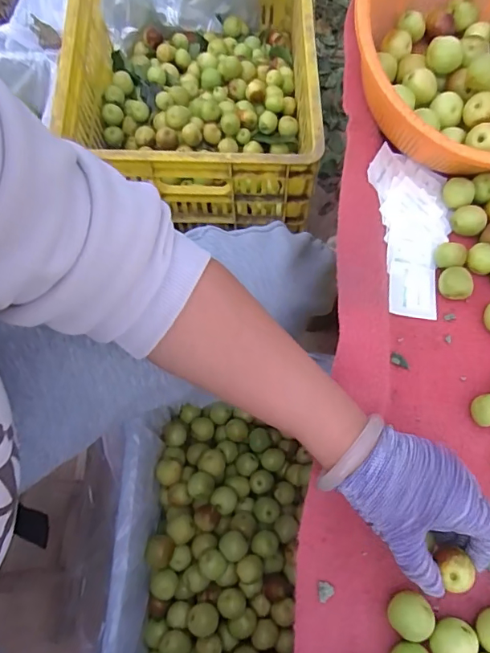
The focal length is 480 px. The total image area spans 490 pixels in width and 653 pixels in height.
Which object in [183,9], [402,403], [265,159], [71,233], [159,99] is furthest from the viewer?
[183,9]

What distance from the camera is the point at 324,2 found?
1.145 metres

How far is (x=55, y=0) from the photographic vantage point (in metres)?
0.984

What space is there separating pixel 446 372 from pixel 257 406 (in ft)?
0.659

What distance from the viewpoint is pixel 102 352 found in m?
0.402

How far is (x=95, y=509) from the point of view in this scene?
586 millimetres

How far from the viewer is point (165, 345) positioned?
0.353m

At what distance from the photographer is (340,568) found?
382 mm

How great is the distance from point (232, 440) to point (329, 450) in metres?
0.333

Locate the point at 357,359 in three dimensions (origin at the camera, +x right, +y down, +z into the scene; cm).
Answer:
(9.6, 2.9, 39.9)

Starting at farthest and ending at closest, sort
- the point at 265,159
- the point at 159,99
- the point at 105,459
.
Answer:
the point at 159,99, the point at 265,159, the point at 105,459

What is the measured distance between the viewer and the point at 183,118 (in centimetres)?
81.9

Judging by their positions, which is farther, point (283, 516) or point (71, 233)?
point (283, 516)

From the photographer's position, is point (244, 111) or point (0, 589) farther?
point (244, 111)

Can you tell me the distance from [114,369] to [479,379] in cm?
33.1

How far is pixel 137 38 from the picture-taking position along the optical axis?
0.926 meters

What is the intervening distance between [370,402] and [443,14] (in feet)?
1.427

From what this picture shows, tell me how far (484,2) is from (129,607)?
81.5 centimetres

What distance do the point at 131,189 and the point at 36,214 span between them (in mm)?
85

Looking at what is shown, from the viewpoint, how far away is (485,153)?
1.449ft

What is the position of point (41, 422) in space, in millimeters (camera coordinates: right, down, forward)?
(-176, 86, 430)

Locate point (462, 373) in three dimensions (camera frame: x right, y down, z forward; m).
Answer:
(0.207, 0.046, 0.438)

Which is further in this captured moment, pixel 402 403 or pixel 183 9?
pixel 183 9
